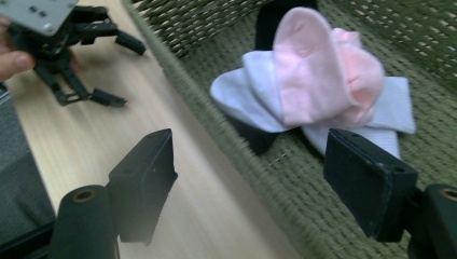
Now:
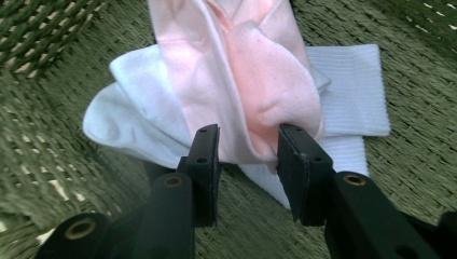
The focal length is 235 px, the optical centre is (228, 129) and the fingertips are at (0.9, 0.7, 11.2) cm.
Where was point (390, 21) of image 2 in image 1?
[415, 67]
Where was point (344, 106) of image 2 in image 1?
[384, 110]
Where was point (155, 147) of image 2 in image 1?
[251, 115]
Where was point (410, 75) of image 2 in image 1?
[428, 101]
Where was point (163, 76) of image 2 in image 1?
[270, 69]
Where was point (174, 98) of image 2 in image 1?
[275, 84]
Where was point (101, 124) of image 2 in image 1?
[220, 93]
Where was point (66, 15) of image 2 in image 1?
[202, 29]
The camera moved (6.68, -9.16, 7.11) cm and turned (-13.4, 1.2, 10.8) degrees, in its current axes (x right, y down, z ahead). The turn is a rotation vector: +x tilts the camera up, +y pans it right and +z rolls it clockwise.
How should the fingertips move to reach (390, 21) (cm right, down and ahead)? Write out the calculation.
In image 1: (415, 67)
Lens distortion: small
Without the rotation = (415, 67) rotated by (13.4, -1.2, -10.8) degrees = (406, -34)
Parallax in y = -34 - 21 = -55 px
Pixels from centre = -34 - 129 = -163 px
Depth = (focal length * move down - pixels from centre * move ahead) / parallax = (235 * (-9.16) - (-163) * 7.11) / (-55) = (-2152.6 - (-1158.93)) / (-55) = -993.67 / (-55) = 18.1 cm
Right of the camera ≈ 12.7 cm
Down from the camera ≈ -8.4 cm
From the fingertips = (right, down, depth) - fingertips = (12.7, -8.4, 18.1) - (0.9, 0.7, 11.2) = (11.8, -9.1, 6.9) cm
Between the fingers? no
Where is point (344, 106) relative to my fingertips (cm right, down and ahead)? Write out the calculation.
In image 1: (384, 110)
Lens distortion: small
Without the rotation = (384, 110) rotated by (13.4, -1.2, -10.8) degrees = (375, 23)
Parallax in y = 23 - 106 = -83 px
Pixels from centre = 23 - 129 = -106 px
Depth = (focal length * move down - pixels from centre * move ahead) / parallax = (235 * (-9.16) - (-106) * 7.11) / (-83) = (-2152.6 - (-753.66)) / (-83) = -1398.94 / (-83) = 16.9 cm
Right of the camera = (x - centre x) * depth / focal length = (344 - 228) * 16.9 / 235 = 8.3 cm
Down from the camera = (y - centre y) * depth / focal length = (106 - 129) * 16.9 / 235 = -1.7 cm
From the fingertips = (right, down, depth) - fingertips = (8.3, -1.7, 16.9) - (0.9, 0.7, 11.2) = (7.4, -2.4, 5.7) cm
Between the fingers? no
